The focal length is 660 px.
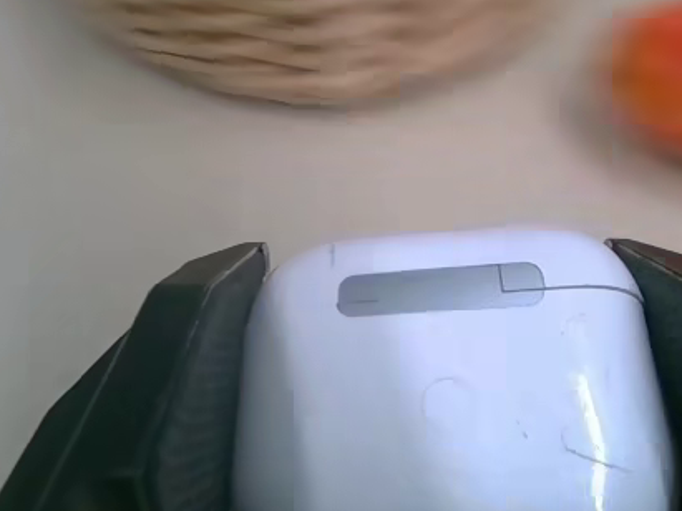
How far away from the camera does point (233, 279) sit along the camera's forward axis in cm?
8.3

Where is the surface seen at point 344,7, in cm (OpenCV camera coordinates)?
(0.1, -7.1, 18.4)

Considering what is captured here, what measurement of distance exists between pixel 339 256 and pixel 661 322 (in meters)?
0.04

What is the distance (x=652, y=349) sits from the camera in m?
0.08

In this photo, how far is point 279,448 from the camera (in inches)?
2.92

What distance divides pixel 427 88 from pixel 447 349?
0.16m

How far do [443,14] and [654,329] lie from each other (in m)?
0.13

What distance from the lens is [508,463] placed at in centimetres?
7.0

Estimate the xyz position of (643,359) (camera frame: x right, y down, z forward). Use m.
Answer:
(0.036, 0.012, 0.077)

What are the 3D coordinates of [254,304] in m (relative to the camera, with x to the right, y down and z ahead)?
(-0.011, 0.006, 0.089)

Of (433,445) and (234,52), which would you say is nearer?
(433,445)

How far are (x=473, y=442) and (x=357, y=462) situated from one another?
0.01 m

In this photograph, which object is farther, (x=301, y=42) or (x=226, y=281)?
(x=301, y=42)

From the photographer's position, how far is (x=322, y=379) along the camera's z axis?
3.00 inches

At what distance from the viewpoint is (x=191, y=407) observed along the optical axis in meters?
0.07

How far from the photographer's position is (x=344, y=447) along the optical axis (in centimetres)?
7.2

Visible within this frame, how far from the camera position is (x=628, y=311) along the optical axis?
0.08 meters

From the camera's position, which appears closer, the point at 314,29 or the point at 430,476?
the point at 430,476

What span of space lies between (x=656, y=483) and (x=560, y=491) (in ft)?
0.04

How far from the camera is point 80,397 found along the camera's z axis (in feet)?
0.21

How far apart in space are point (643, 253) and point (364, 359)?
0.132 feet
